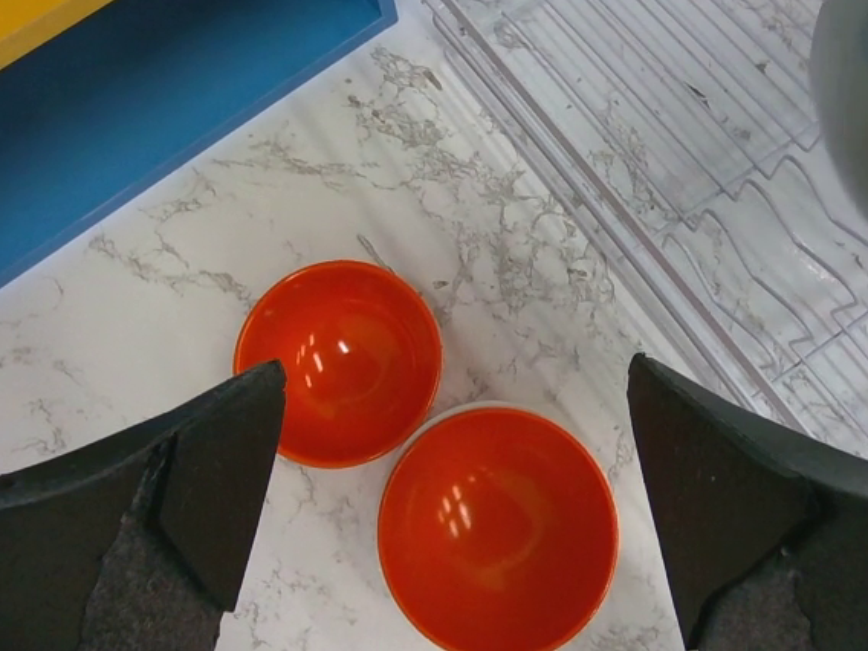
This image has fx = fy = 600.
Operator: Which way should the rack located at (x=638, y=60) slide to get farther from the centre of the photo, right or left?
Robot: right
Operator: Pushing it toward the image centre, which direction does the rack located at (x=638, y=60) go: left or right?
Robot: left
